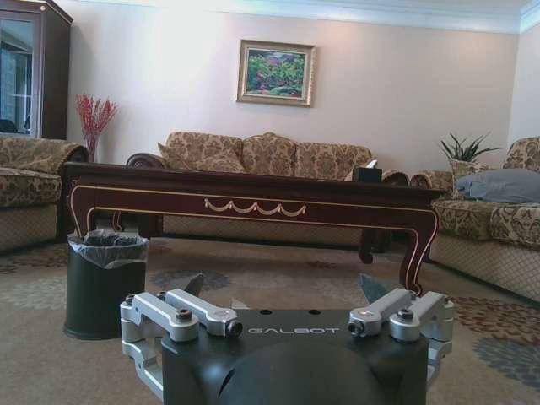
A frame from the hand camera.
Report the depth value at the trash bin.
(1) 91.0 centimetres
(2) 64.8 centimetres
(1)
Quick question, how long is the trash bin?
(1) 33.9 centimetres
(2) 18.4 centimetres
(1)
